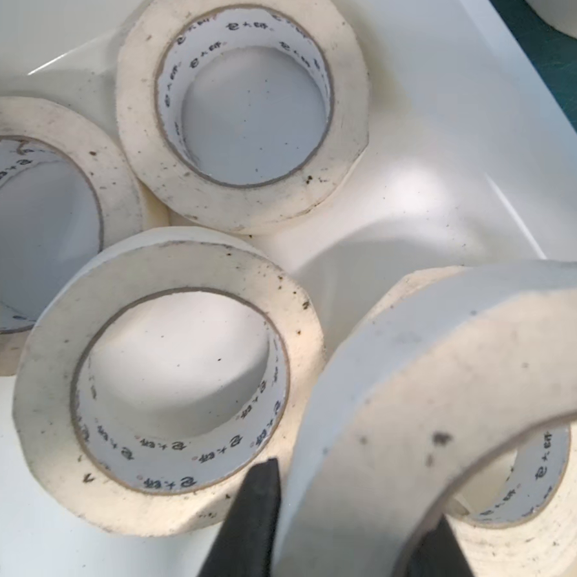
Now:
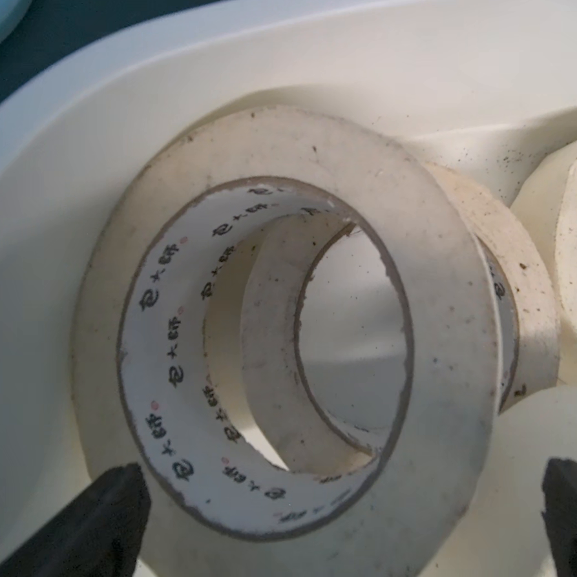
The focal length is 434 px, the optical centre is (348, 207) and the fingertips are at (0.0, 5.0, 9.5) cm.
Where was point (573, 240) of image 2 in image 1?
[134, 116]
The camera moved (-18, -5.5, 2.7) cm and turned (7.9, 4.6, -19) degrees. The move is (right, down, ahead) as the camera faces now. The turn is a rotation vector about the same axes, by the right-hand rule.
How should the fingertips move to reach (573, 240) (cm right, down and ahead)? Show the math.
In image 1: (134, 116)
Lens distortion: small
With the camera's turn undone = (134, 116) rotated by (-7.9, -4.6, 19) degrees = (129, 103)
Disparity in x = 129 − 573 = -444 px
Pixels from centre = 129 − 348 = -219 px
Depth = (focal length × move right − pixels from centre × move ahead) / disparity = (434 × (-18) − (-219) × 2.7) / (-444) = (-7812 − (-591.3)) / (-444) = -7220.7 / (-444) = 16.3 cm
Right of the camera = (x − centre x) × depth / focal length = (573 − 348) × 16.3 / 434 = 8.5 cm
Down from the camera = (y − centre y) × depth / focal length = (240 − 207) × 16.3 / 434 = 1.2 cm
From the fingertips = (right, down, depth) − fingertips = (8.5, 1.2, 16.3) − (0.0, 5.0, 9.5) = (8.5, -3.8, 6.8) cm
Between the fingers? no
